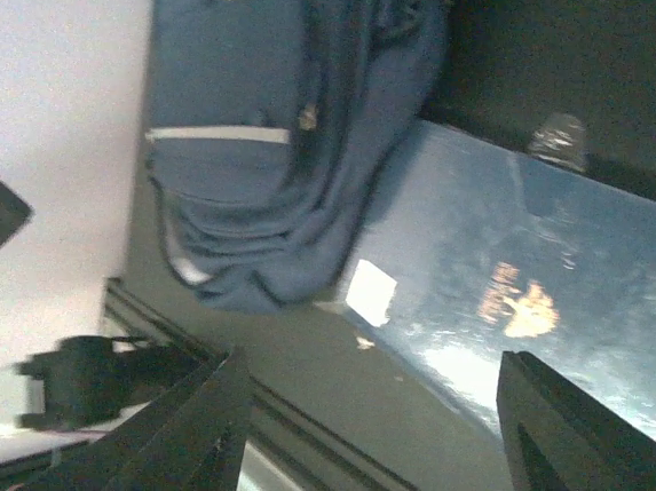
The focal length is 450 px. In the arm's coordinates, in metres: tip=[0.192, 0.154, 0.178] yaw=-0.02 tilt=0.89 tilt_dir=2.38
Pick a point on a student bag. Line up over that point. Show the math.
Student bag: at (263, 113)
Spot straight below the gripper: (607, 310)
Error right in the picture: about -0.198 m
Error up in the picture: about 0.128 m
Picture right, in the arm's axes = (cos(yaw), sin(yaw)) = (cos(-0.02), sin(-0.02)) = (1.000, -0.020)
Picture up, in the arm's axes = (-sin(yaw), cos(yaw)) = (0.020, 1.000)
Move = error right * picture right + error up * picture up = -0.198 * (1.000, -0.020) + 0.128 * (0.020, 1.000) = (-0.195, 0.132) m
Goal = tip + move = (0.192, 0.154) + (-0.195, 0.132) = (-0.003, 0.286) m
Distance to move = sqrt((-0.195)^2 + 0.132^2) = 0.235 m
Lined up to begin with (within 0.02 m)? 0.235 >= 0.02, so no
